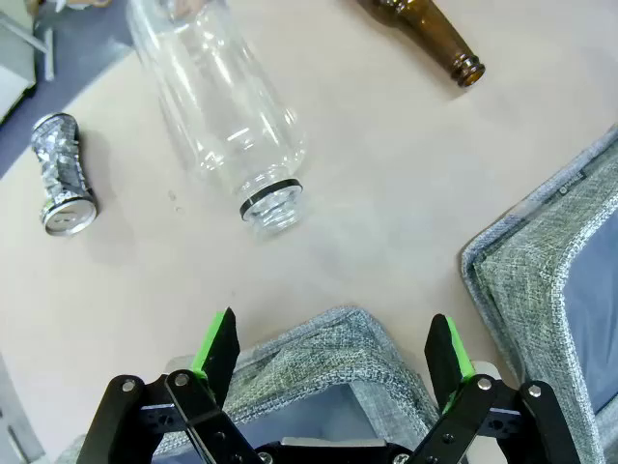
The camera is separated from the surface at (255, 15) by twenty-seven centimetres.
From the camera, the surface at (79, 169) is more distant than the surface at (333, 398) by four centimetres.
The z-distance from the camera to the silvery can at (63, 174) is twenty-five centimetres.
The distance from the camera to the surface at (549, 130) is twenty-three centimetres.
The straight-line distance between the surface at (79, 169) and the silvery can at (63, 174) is two centimetres.
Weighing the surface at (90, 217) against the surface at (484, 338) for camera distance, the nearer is the surface at (484, 338).
